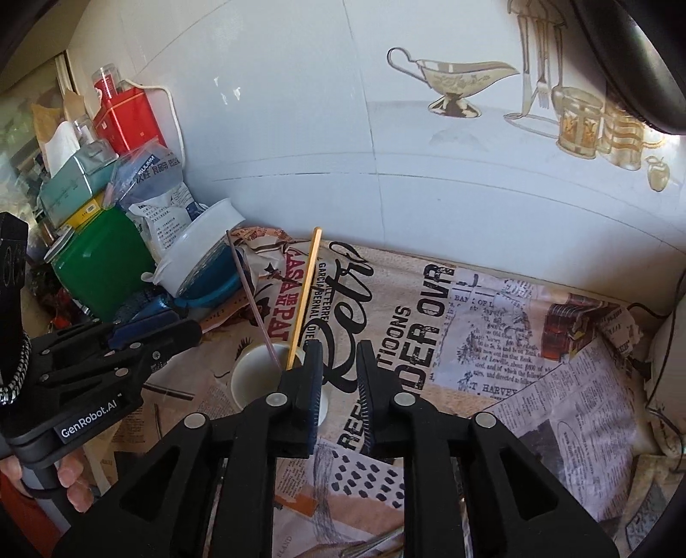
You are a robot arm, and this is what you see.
**Question:** Please estimate how far the point at <263, 102> lies from the point at <260, 348>. In centimeters, please. Just the number.
**Answer:** 31.1

**Question:** Give the depth of the point at <263, 102> relative to the camera. In centimeters, please. Just the number.
**Answer:** 28.6

**Question:** Tell which is farther away: the point at <417, 137> or the point at <382, 487>.
**Answer:** point at <417, 137>

**Question:** Compute the depth of the point at <260, 348> in camera coordinates. In centimeters, please. Just the number.
**Answer:** 26.3

**Question:** How far is the point at <490, 365> from where the picture was taken? In centimeters, please. Just the number.
**Answer:** 28.3

**Question:** Roughly how much farther back than the point at <458, 143> is the point at <198, 99>? In centimeters, please. Just the number.
**Answer:** 7.1

